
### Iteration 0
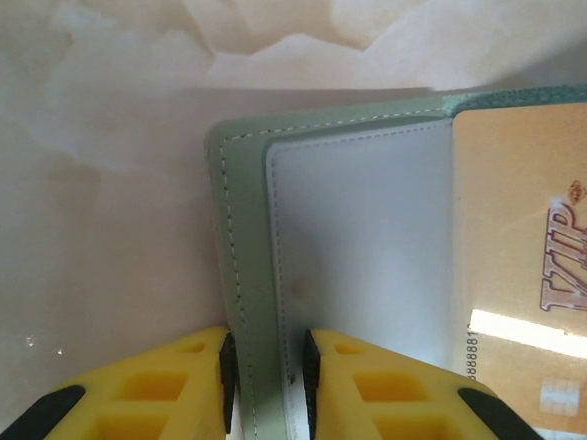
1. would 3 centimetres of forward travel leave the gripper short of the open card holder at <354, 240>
Nope.
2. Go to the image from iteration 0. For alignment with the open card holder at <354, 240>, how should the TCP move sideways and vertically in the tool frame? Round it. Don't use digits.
Two centimetres to the right / two centimetres up.

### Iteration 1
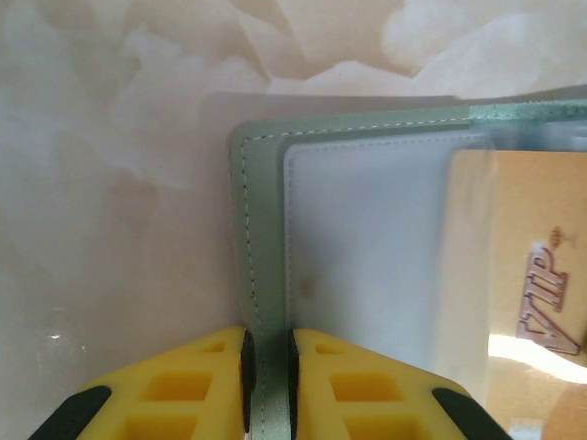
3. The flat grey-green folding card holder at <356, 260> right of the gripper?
Yep.
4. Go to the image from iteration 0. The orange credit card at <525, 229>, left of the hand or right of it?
Right.
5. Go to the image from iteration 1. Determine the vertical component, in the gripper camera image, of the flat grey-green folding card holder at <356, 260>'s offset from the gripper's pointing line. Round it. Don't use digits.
Two centimetres up.
